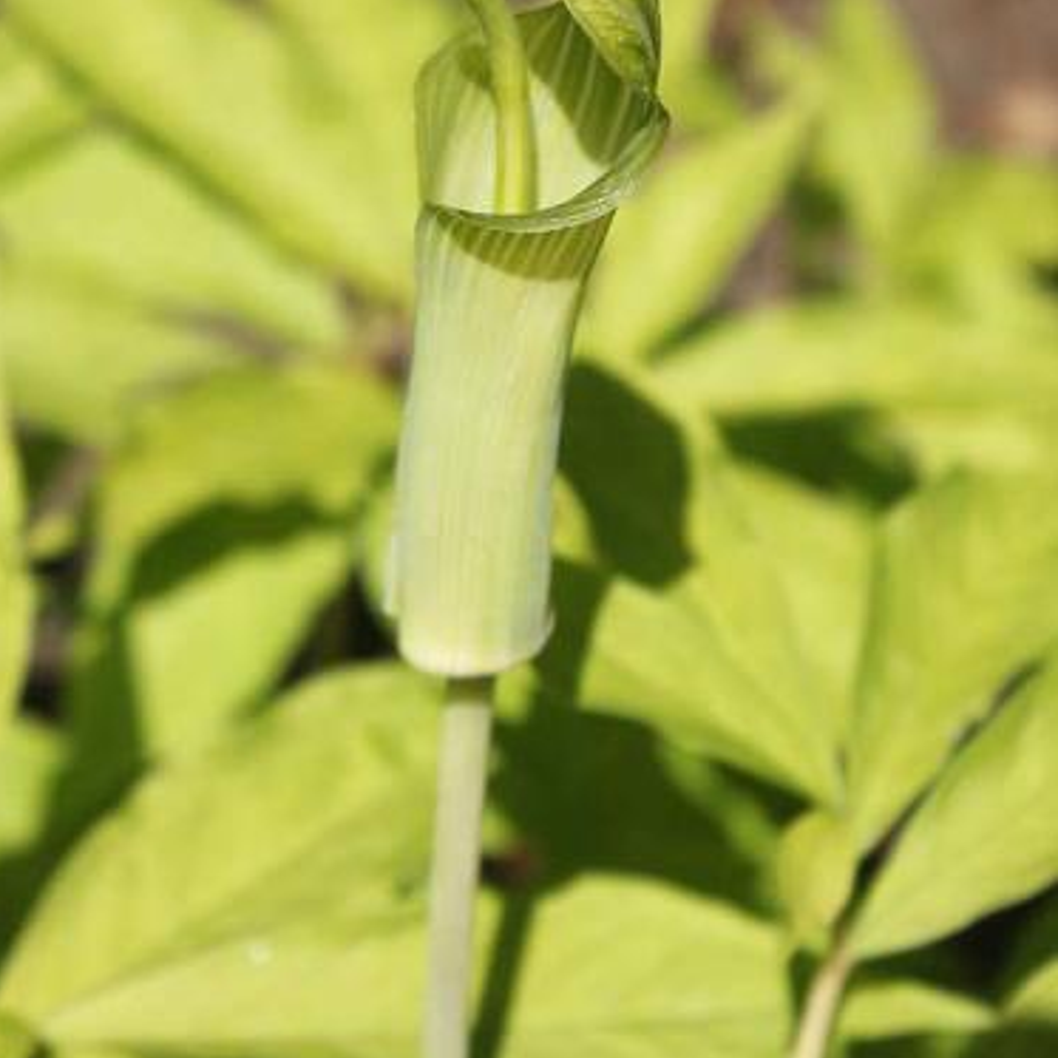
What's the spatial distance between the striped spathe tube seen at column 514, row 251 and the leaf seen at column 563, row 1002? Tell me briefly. The distance is about 13.6 centimeters.
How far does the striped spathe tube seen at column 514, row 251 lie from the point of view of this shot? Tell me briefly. It's about 36.7 centimeters away.
